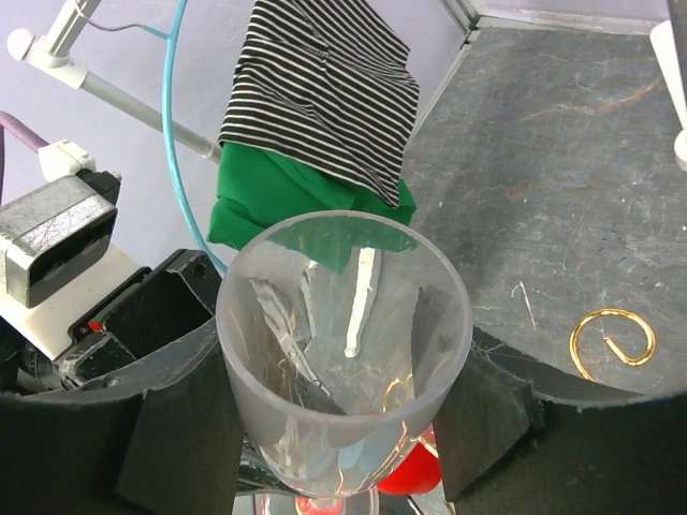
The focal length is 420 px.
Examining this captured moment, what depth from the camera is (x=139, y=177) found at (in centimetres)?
64.2

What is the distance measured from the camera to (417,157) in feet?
2.565

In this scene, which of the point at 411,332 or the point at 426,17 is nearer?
the point at 411,332

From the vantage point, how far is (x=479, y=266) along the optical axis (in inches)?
24.44

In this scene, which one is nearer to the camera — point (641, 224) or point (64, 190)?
point (64, 190)

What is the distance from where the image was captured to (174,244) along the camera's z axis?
28.47 inches

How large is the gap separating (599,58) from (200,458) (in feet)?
2.390

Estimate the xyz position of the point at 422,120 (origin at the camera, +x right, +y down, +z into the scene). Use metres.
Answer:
(0.151, -0.265, 0.800)

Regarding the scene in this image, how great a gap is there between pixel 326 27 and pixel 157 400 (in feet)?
1.682

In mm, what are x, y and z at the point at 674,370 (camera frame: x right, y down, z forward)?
(342, 116, 428)

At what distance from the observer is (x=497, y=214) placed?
62.8 centimetres

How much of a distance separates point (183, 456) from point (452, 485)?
0.059 m

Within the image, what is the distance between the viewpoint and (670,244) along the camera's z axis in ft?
1.527

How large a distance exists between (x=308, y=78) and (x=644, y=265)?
0.436m

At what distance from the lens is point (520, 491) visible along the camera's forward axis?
2.46 inches

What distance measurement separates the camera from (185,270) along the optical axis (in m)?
0.207

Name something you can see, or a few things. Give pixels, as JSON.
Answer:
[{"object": "wine glass", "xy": [344, 323]}]

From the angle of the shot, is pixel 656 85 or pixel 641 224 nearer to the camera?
pixel 641 224
